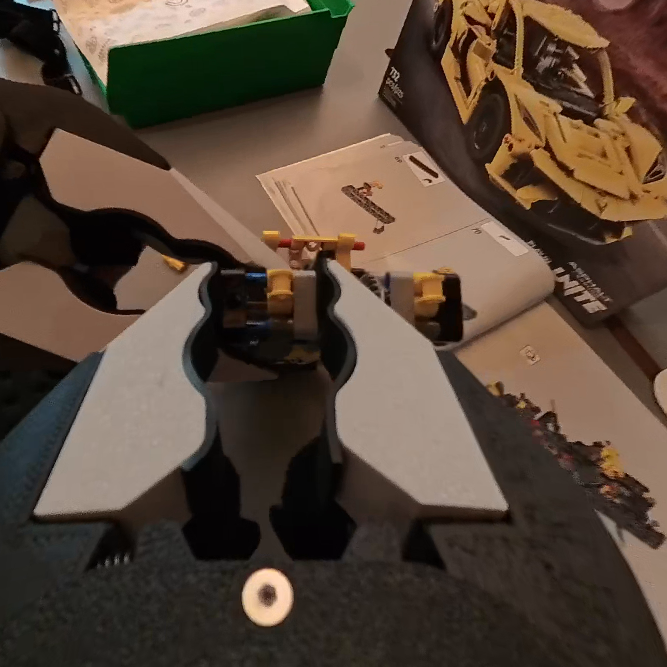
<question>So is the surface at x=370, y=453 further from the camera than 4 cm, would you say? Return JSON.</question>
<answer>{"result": true}</answer>
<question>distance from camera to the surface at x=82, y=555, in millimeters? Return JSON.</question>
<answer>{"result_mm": 55}</answer>
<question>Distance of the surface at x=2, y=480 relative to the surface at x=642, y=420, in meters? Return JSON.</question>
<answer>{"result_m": 0.487}</answer>
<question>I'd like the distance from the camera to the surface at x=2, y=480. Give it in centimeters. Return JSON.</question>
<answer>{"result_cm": 6.1}</answer>
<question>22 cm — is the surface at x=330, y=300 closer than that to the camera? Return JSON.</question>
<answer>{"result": true}</answer>
